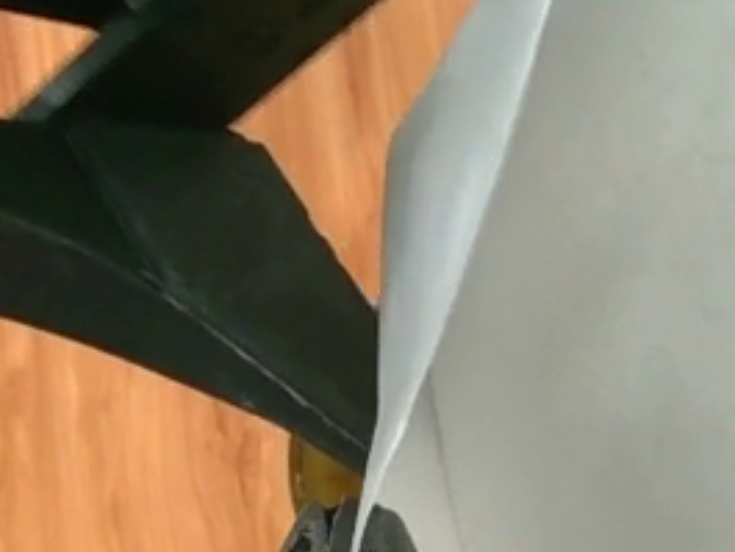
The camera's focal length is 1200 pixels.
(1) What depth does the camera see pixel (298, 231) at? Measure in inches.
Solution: It's 8.2 inches away.
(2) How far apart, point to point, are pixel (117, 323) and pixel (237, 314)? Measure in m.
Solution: The distance is about 0.017 metres.
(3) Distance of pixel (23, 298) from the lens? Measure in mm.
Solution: Close to 158 millimetres.
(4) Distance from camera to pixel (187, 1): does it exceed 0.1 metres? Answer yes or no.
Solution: Yes
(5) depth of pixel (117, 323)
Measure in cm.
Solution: I'd say 16.4 centimetres.
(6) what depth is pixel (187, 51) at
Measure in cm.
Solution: About 17.7 centimetres.
